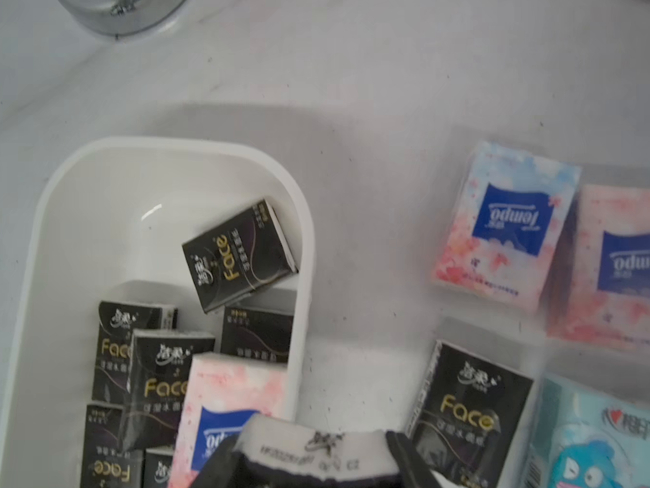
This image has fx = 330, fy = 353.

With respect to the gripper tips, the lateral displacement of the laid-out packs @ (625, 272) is 147 mm right.
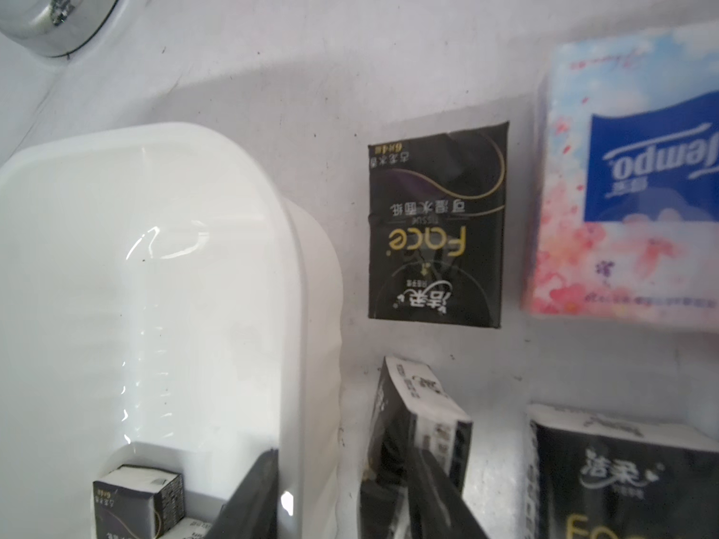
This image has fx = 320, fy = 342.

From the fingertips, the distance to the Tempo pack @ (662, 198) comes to 107 mm.
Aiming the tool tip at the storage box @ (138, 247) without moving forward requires 117 mm left and 26 mm up.
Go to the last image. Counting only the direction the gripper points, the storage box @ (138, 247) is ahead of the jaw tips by 104 mm.
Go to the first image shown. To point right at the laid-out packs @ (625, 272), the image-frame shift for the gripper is up.
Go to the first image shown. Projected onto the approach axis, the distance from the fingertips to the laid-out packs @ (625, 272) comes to 77 mm.
